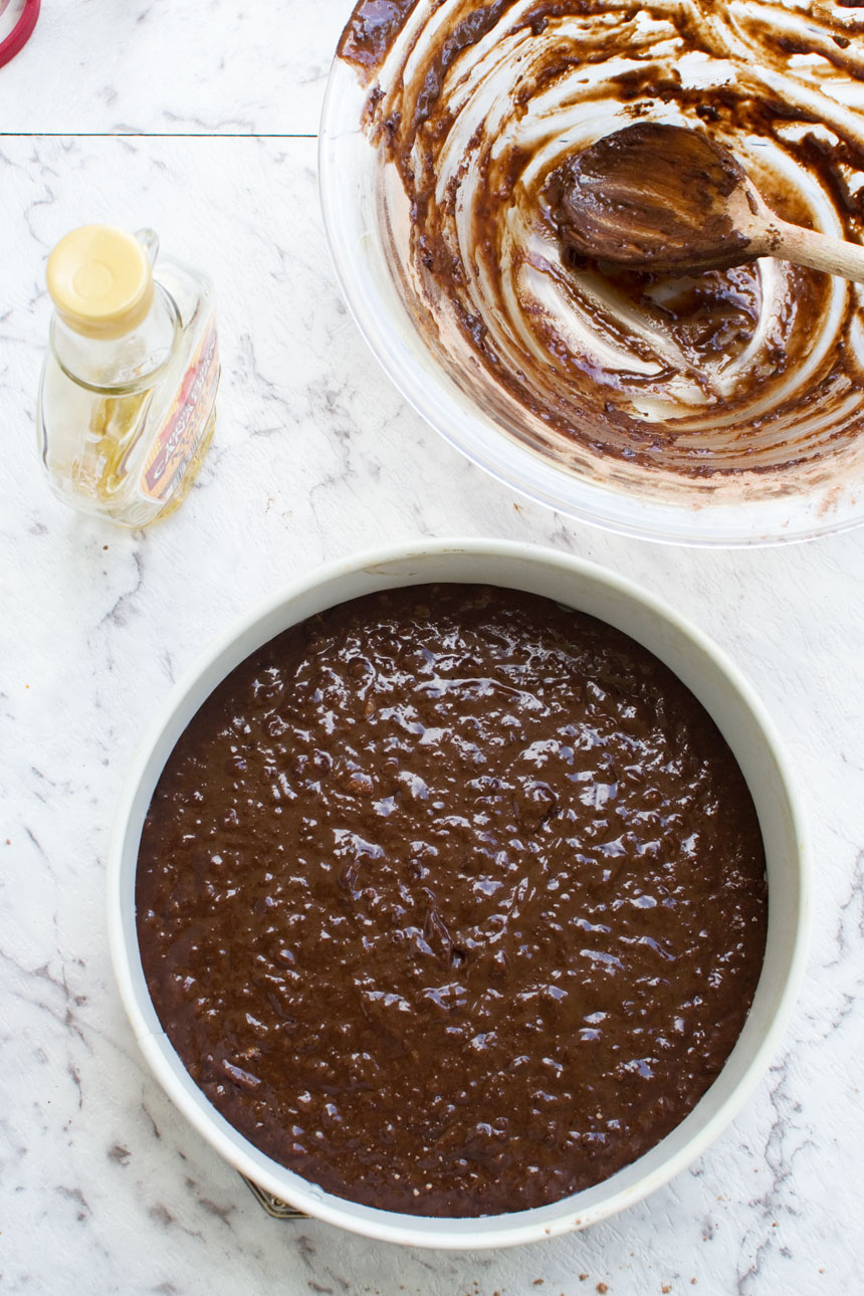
[request] In the real world, how wide is the cream plastic bottle cap at pixel 99,281? (in centimeters)
[reply] 3.4 centimetres
[request] Who is nearer to the camera, the cream plastic bottle cap at pixel 99,281 or the round cake pan at pixel 689,670?
[reply] The cream plastic bottle cap
[request] Hey, how wide's the chocolate cake batter at pixel 452,902? (in centimeters)
[reply] 21.8 centimetres
[request] how long the bottle label at pixel 184,420 is? (in centimeters)
[reply] 6.7 centimetres
[request] Tell me the width of the round cake pan at pixel 689,670 in the real world. (in centimeters)
[reply] 23.9 centimetres
[request] How wide do my fingers need to spread to hold the glass bottle at pixel 125,376? (in centimeters)
[reply] 6.0 centimetres
